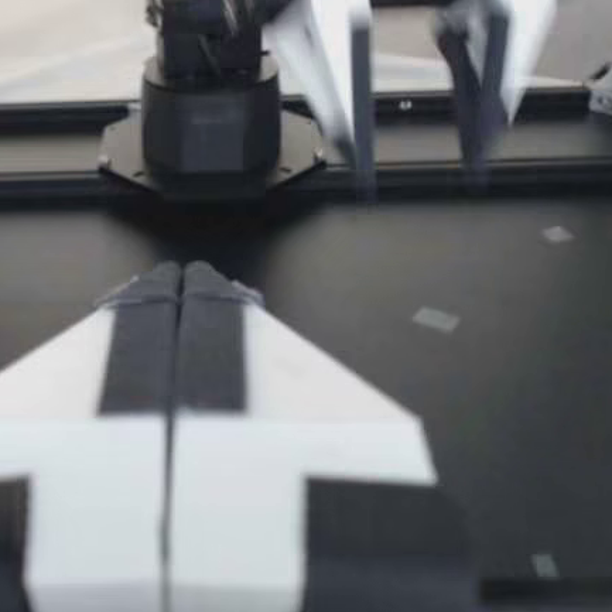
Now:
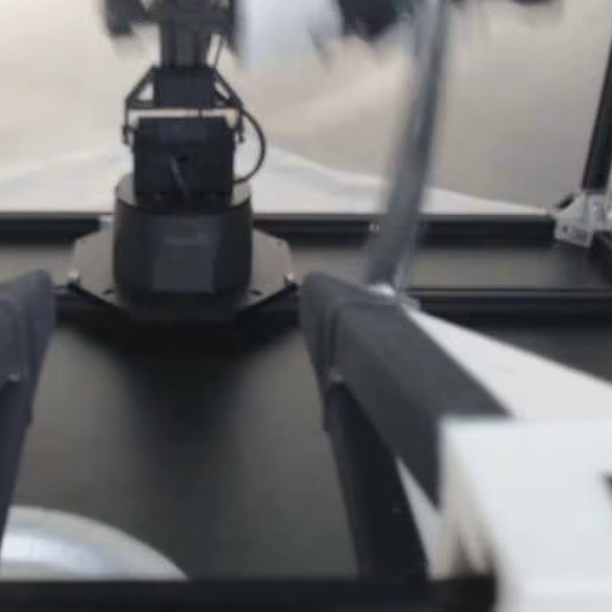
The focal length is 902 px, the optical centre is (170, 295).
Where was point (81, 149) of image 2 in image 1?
[107, 39]
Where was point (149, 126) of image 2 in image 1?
[174, 5]
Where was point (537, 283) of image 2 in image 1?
[571, 153]
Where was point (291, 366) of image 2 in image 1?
[322, 240]
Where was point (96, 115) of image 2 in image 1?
[121, 3]
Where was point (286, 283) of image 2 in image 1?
[315, 160]
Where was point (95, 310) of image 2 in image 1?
[127, 193]
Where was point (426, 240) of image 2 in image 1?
[456, 116]
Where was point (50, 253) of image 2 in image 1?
[80, 141]
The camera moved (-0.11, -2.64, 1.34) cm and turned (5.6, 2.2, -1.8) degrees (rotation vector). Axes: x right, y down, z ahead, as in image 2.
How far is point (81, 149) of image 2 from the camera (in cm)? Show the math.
In image 1: (107, 39)
Lens distortion: small
Corrected for the turn = (107, 39) rotated by (-5.6, -2.2, 1.8) degrees = (80, 129)
Disparity in y = 129 - 149 = -20 px
Pixels from centre = 129 - 295 = -166 px
Depth = (focal length × move down - pixels from centre × move ahead) / disparity = (902 × (-2.64) - (-166) × 1.34) / (-20) = (-2381.28 - (-222.44)) / (-20) = -2158.84 / (-20) = 107.9 cm
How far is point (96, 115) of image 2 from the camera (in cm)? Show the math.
In image 1: (121, 3)
Lens distortion: small
Corrected for the turn = (121, 3) rotated by (-5.6, -2.2, 1.8) degrees = (96, 95)
Disparity in y = 95 - 115 = -20 px
Pixels from centre = 95 - 295 = -200 px
Depth = (focal length × move down - pixels from centre × move ahead) / disparity = (902 × (-2.64) - (-200) × 1.34) / (-20) = (-2381.28 - (-268)) / (-20) = -2113.28 / (-20) = 105.7 cm
